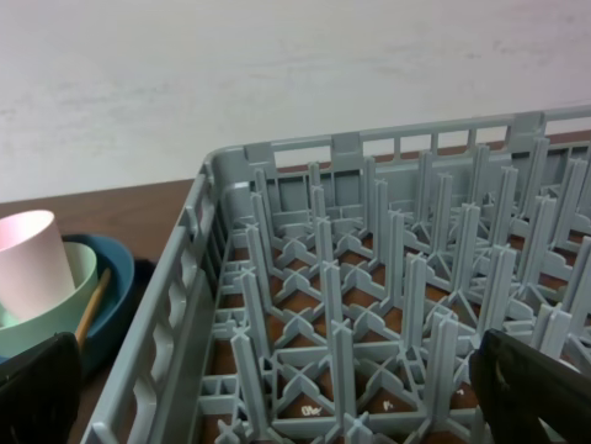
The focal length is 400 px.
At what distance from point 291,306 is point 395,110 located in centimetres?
35.0

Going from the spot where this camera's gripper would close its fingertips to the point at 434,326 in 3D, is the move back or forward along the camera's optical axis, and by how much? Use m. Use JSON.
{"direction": "forward", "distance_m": 0.122}

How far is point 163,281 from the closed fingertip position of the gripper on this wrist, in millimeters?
168

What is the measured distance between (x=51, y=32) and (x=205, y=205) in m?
0.354

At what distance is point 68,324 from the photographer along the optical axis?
312mm

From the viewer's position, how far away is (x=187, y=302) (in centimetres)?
28.1

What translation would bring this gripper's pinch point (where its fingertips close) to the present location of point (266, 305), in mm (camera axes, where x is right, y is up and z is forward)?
(-19, -36, 245)

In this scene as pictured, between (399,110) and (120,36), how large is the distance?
39.0cm

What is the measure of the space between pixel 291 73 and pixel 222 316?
0.352 metres

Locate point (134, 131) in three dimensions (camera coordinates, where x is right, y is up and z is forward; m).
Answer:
(-0.234, 0.132, 0.567)

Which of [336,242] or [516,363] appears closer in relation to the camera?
[516,363]

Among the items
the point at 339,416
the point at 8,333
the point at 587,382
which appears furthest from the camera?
the point at 8,333

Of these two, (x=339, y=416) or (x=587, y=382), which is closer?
(x=587, y=382)

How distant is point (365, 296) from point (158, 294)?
7.17 inches

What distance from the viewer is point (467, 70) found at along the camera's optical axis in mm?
547

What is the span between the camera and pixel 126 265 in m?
0.346

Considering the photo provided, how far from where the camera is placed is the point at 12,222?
346mm

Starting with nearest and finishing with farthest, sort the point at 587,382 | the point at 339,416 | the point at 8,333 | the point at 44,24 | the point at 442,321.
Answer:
the point at 587,382
the point at 442,321
the point at 339,416
the point at 8,333
the point at 44,24

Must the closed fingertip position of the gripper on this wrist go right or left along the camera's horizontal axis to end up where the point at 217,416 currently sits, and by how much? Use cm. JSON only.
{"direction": "left", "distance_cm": 4.7}

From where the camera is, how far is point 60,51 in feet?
1.674

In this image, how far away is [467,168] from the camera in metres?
0.415

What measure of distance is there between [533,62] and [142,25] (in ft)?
1.700

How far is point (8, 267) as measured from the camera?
0.302 metres

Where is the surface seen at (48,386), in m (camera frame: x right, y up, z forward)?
(-0.051, -0.034, 0.079)

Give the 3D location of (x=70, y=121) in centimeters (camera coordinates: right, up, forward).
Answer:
(-32.6, 14.6, 55.6)

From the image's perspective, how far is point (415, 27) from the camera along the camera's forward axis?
518mm
